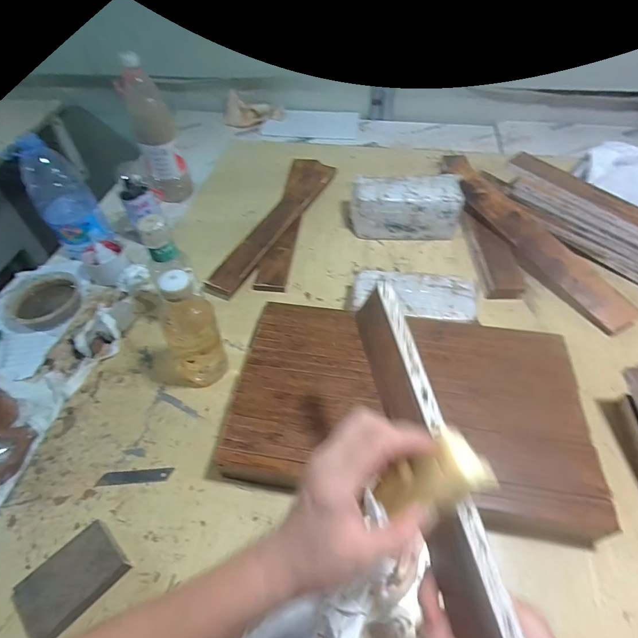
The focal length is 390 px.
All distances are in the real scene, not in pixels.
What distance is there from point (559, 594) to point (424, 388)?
0.342 metres

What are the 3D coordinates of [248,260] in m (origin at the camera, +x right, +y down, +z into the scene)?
(-0.139, -0.115, 0.769)

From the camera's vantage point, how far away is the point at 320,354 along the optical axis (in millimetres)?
578

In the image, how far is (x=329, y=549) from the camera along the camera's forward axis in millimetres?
246

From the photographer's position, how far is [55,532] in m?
0.485

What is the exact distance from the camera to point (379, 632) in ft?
1.320

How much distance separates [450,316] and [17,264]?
5.407ft

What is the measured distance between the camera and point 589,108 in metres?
1.147

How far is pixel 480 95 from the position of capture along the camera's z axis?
1.194 m

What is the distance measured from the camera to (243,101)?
47.79 inches

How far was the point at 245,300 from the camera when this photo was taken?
0.724m

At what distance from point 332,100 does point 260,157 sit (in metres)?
0.393

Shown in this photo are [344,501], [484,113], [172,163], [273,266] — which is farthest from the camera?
[484,113]

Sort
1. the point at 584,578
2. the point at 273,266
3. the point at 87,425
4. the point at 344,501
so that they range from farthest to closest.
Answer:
1. the point at 273,266
2. the point at 87,425
3. the point at 584,578
4. the point at 344,501

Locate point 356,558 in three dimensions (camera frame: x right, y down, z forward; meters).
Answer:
(0.024, 0.152, 0.245)

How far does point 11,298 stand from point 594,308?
101.6cm

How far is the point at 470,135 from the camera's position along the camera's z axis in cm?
115.9

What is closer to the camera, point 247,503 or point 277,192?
point 247,503

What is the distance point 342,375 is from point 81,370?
41.9cm

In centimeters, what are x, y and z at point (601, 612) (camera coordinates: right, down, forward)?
(30.8, 32.0, 42.2)

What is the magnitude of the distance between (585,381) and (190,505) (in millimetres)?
612

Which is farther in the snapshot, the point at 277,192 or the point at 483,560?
the point at 277,192

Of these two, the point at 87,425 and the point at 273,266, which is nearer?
the point at 87,425
